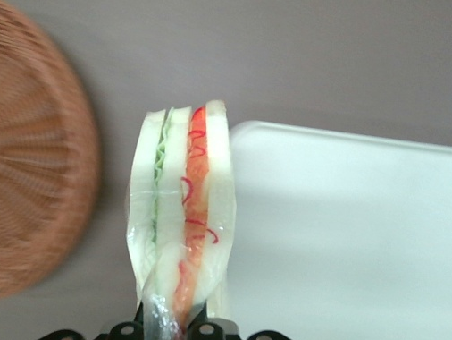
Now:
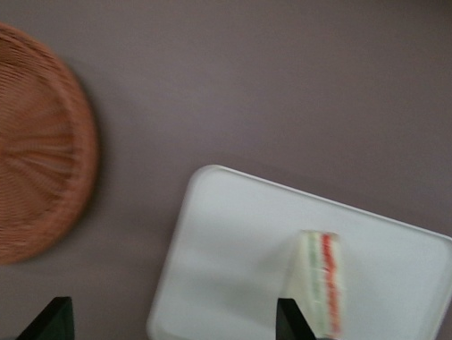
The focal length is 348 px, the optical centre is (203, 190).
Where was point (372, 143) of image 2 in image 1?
[446, 59]
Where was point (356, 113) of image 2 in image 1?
[421, 21]
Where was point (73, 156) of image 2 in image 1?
[65, 143]
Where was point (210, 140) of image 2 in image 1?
[236, 91]
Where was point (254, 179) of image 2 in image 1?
[300, 132]
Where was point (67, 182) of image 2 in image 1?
[64, 177]
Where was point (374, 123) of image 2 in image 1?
[446, 30]
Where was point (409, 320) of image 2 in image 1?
out of view
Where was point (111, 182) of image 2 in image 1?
[119, 168]
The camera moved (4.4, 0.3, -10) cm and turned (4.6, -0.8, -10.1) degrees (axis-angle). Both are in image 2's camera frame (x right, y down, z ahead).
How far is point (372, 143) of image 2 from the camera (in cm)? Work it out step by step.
Same point in image 1: (446, 59)
Lens distortion: small
Without the rotation = (446, 59) rotated by (-4.6, 0.8, 10.1) degrees = (465, 133)
Shift in x = 465 - 372 = 93 px
Pixels from centre = 465 - 203 = 262 px
Depth = (focal length * move right - pixels from centre * move ahead) / shift = (348 * 4.4 - 262 * (-10)) / 93 = (1531.2 - (-2620)) / 93 = 4151.2 / 93 = 44.6 cm
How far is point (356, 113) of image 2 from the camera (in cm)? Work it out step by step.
Same point in image 1: (421, 21)
Lens distortion: small
Without the rotation = (421, 21) rotated by (-4.6, 0.8, 10.1) degrees = (444, 93)
Shift in x = 444 - 356 = 88 px
Pixels from centre = 444 - 203 = 241 px
Depth = (focal length * move right - pixels from centre * move ahead) / shift = (348 * 4.4 - 241 * (-10)) / 88 = (1531.2 - (-2410)) / 88 = 3941.2 / 88 = 44.8 cm
